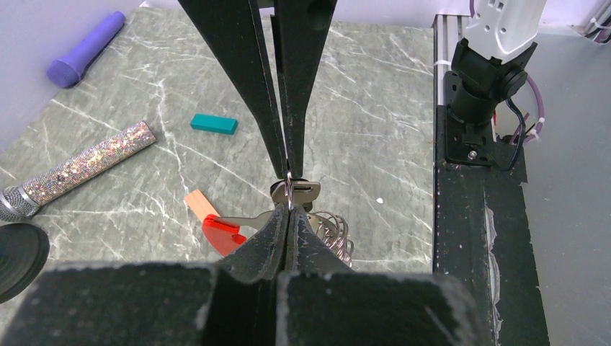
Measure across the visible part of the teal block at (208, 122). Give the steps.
Physical span ~ 7.9 cm
Opposite edges: (191, 120), (236, 127)
Span in pixels = sqrt((236 - 191)**2 + (127 - 120)**2) = 46 px
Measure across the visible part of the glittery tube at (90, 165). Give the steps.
Physical span ~ 3.8 cm
Opposite edges: (83, 152), (95, 175)
Span in pixels = sqrt((95 - 83)**2 + (175 - 152)**2) = 26 px
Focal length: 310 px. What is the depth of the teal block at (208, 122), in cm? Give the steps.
Depth = focal length * physical span / span in pixels = 310 * 7.9 / 46 = 53.2 cm
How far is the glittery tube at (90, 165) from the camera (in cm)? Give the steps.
Depth = focal length * physical span / span in pixels = 310 * 3.8 / 26 = 45.3 cm
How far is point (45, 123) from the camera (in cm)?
55.7
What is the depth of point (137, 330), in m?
0.030
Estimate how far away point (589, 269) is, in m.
0.370
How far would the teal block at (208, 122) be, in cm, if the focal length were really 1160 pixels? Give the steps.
Depth = focal length * physical span / span in pixels = 1160 * 7.9 / 46 = 199.2 cm
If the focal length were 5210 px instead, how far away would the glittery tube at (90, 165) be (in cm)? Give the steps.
Depth = focal length * physical span / span in pixels = 5210 * 3.8 / 26 = 761.5 cm
